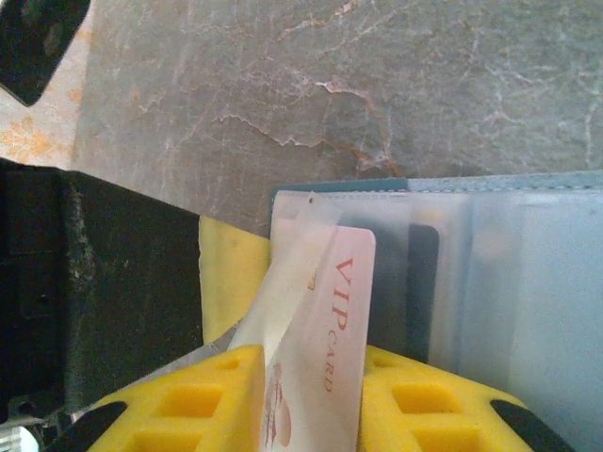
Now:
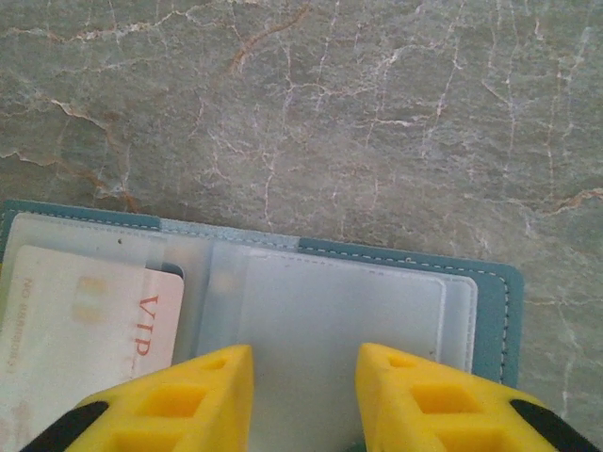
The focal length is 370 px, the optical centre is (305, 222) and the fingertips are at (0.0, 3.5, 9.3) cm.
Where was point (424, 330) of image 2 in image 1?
out of view
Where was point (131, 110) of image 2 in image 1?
[390, 70]
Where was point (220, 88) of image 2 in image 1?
[500, 7]
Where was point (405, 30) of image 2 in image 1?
out of view
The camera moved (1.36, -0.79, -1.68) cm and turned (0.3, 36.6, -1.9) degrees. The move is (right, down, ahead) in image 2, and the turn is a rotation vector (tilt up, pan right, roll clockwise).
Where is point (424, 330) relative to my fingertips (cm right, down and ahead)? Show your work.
In image 1: out of view, so can't triangulate
Depth ≈ 9.5 cm
Right of the camera = (x − centre x) × depth / focal length = (424 − 305) × 9.5 / 370 = 3.1 cm
Down from the camera = (y − centre y) × depth / focal length = (330 − 222) × 9.5 / 370 = 2.8 cm
Offset = (right, down, depth) − fingertips = (3.1, 2.8, 9.5) − (0.0, 3.5, 9.3) = (3.1, -0.7, 0.2) cm
Would closing now pinch that exact spot? maybe
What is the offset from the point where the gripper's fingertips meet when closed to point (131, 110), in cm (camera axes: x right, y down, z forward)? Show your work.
In image 1: (390, 70)
Lens distortion: small
Without the rotation = (390, 70) rotated by (-0.3, -36.6, 1.9) degrees = (149, 62)
Shift in y = 62 − 110 = -48 px
Pixels from centre = 62 − 222 = -160 px
Depth = (focal length × move down − pixels from centre × move ahead) / shift = (370 × (-0.79) − (-160) × (-1.68)) / (-48) = (-292.3 − 268.8) / (-48) = -561.1 / (-48) = 11.7 cm
Right of the camera = (x − centre x) × depth / focal length = (131 − 305) × 11.7 / 370 = -5.5 cm
Down from the camera = (y − centre y) × depth / focal length = (110 − 222) × 11.7 / 370 = -3.5 cm
Offset = (right, down, depth) − fingertips = (-5.5, -3.5, 11.7) − (0.0, 3.5, 9.3) = (-5.5, -7.0, 2.4) cm
Would closing now pinch that exact spot? no
